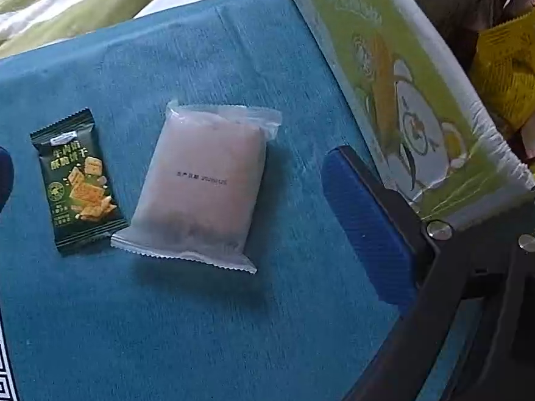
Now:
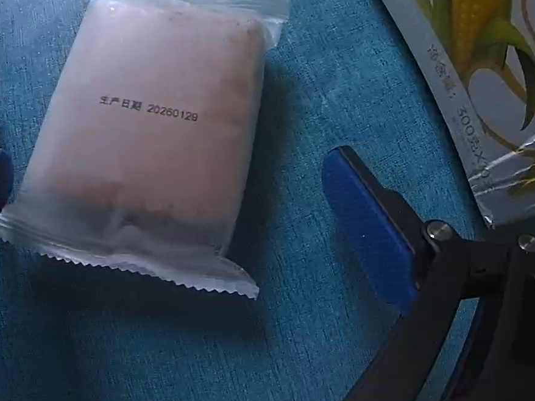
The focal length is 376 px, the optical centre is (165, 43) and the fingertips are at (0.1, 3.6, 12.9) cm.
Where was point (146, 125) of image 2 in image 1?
[200, 186]
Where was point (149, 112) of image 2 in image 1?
[202, 180]
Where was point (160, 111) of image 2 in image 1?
[208, 179]
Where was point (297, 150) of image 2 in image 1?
[285, 197]
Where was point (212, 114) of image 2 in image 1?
[234, 180]
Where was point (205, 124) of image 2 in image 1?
[230, 185]
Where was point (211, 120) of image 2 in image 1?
[233, 183]
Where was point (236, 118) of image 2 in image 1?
[247, 181]
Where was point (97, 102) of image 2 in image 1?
[174, 174]
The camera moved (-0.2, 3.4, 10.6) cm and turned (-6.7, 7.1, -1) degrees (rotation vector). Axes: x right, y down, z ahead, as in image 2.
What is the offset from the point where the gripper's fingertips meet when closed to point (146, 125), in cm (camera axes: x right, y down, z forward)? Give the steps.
Match in image 1: (200, 186)
Lens distortion: too large to triangulate
Depth by eye ≈ 11.0 cm
Right of the camera = (x - centre x) · depth / focal length = (146 - 165) · 11.0 / 376 = -0.6 cm
Down from the camera = (y - centre y) · depth / focal length = (125 - 43) · 11.0 / 376 = 2.4 cm
From the fingertips = (right, down, depth) - fingertips = (-0.6, 2.4, 11.0) - (0.1, 3.6, 12.9) = (-0.7, -1.2, -1.9) cm
Would the fingertips close on that exact spot? maybe
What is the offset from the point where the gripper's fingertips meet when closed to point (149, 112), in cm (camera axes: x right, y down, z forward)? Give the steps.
Match in image 1: (202, 180)
Lens distortion: too large to triangulate
Depth by eye ≈ 11.2 cm
Right of the camera = (x - centre x) · depth / focal length = (149 - 165) · 11.2 / 376 = -0.5 cm
Down from the camera = (y - centre y) · depth / focal length = (112 - 43) · 11.2 / 376 = 2.1 cm
From the fingertips = (right, down, depth) - fingertips = (-0.5, 2.1, 11.2) - (0.1, 3.6, 12.9) = (-0.6, -1.5, -1.7) cm
Would the fingertips close on that exact spot? no
